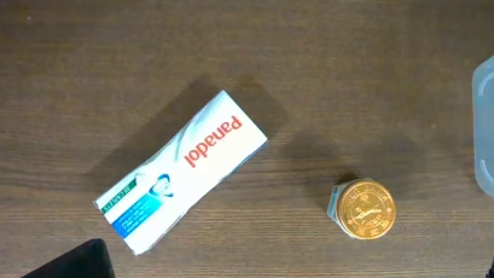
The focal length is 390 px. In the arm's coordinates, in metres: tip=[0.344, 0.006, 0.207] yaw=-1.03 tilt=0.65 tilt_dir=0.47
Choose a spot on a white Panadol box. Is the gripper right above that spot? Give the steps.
White Panadol box: pixel (147, 202)
Where the gripper would land: (289, 216)
Gap right in the picture ≈ -0.099 m
Gap up in the picture ≈ 0.010 m
Picture right, in the arm's axes = (cos(yaw), sin(yaw)) = (cos(-1.03), sin(-1.03)) = (0.515, -0.857)
Picture up, in the arm's axes = (-sin(yaw), cos(yaw)) = (0.857, 0.515)
Move = gap right × picture right + gap up × picture up = -0.099 × (0.515, -0.857) + 0.010 × (0.857, 0.515) = (-0.042, 0.090) m
Goal = tip + move = (0.344, 0.006) + (-0.042, 0.090) = (0.302, 0.096) m
Distance to move = √((-0.042)² + 0.090²) = 0.099 m
Lined up (within 0.02 m)? 0.099 ≥ 0.02, so no
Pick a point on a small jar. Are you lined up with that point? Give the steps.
Small jar: pixel (361, 206)
Where the gripper would land: (289, 216)
Gap right in the picture ≈ 0.048 m
Gap up in the picture ≈ 0.010 m
Picture right, in the arm's axes = (cos(yaw), sin(yaw)) = (cos(-1.03), sin(-1.03)) = (0.515, -0.857)
Picture up, in the arm's axes = (-sin(yaw), cos(yaw)) = (0.857, 0.515)
Move = gap right × picture right + gap up × picture up = 0.048 × (0.515, -0.857) + 0.010 × (0.857, 0.515) = (0.033, -0.036) m
Goal = tip + move = (0.344, 0.006) + (0.033, -0.036) = (0.377, -0.030) m
Distance to move = √(0.033² + (-0.036)²) = 0.049 m
Lined up (within 0.02 m)? 0.049 ≥ 0.02, so no
